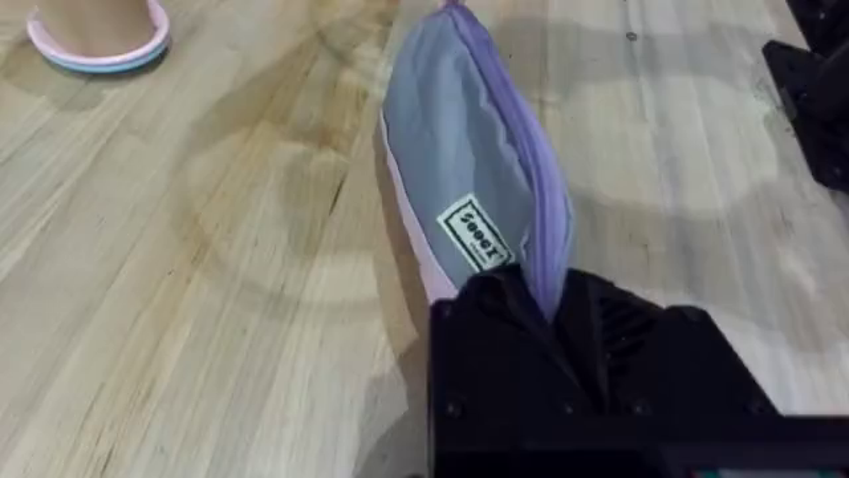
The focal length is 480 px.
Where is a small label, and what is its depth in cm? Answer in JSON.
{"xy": [484, 246], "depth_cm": 21.0}
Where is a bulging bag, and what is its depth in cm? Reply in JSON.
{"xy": [484, 207], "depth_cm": 21.2}
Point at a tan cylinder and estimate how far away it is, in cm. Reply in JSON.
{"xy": [96, 27], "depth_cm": 28.8}
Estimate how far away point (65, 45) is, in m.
0.296
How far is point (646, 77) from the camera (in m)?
0.445
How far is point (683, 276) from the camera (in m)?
0.327
